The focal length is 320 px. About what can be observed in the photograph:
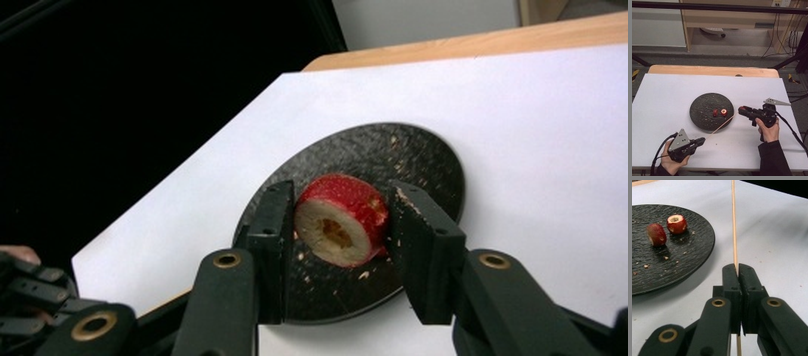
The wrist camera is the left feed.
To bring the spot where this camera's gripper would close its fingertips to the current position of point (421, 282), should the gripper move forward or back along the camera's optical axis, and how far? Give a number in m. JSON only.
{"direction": "back", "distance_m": 0.036}

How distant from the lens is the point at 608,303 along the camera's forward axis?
15.7 centimetres

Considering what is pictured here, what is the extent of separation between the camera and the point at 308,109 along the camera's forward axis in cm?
49.2

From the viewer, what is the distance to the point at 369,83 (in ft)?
1.480

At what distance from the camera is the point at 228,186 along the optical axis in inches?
17.43

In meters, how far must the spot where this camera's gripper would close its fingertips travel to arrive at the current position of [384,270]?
0.117

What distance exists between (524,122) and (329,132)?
212mm

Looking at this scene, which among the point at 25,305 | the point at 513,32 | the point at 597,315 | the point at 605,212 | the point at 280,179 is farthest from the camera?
the point at 513,32

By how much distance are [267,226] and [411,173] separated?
21.2cm

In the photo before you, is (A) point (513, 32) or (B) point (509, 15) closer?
(A) point (513, 32)

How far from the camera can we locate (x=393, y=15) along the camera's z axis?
1.292 meters

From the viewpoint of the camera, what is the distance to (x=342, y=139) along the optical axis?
0.340 meters

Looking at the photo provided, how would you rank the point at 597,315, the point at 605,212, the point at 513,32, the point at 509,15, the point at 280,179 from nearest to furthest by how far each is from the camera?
the point at 597,315 → the point at 605,212 → the point at 280,179 → the point at 513,32 → the point at 509,15

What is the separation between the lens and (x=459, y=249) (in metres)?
0.069

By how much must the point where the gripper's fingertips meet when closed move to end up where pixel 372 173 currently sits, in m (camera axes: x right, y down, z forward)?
(0.046, -0.013, 0.182)

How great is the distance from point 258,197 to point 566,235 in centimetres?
25.8

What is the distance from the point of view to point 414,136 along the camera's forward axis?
11.28 inches

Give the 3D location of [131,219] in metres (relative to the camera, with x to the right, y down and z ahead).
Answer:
(-0.300, 0.066, 0.528)

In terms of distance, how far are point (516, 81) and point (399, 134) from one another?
12.3cm

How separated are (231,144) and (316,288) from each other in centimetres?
37.0

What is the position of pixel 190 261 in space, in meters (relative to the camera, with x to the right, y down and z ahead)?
(-0.136, 0.092, 0.358)

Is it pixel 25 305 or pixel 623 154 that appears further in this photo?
pixel 25 305

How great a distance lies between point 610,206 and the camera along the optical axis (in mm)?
187

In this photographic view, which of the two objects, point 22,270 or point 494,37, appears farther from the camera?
point 494,37

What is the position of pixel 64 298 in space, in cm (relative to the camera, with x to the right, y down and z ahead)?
(-17.5, 8.5, 22.5)

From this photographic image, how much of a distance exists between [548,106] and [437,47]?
0.735 ft

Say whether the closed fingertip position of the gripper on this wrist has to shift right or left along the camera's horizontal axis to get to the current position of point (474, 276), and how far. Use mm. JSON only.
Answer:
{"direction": "right", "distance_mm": 22}
